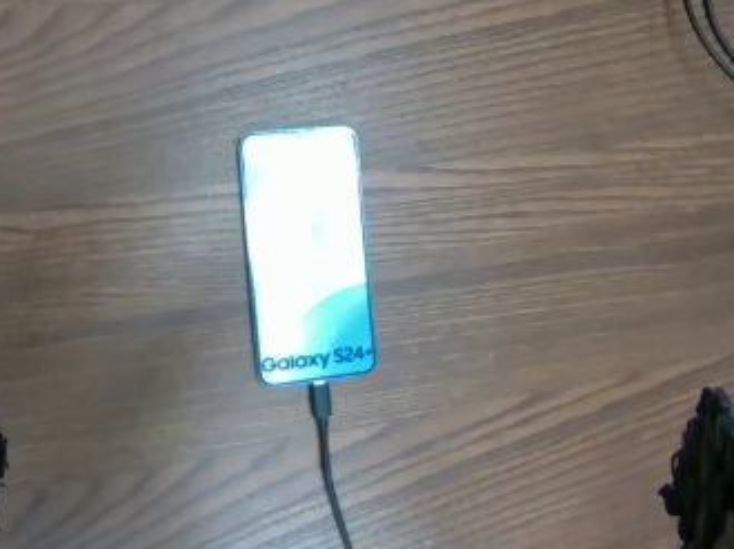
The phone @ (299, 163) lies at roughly forty-six centimetres from the camera.
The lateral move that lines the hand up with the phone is three centimetres left.
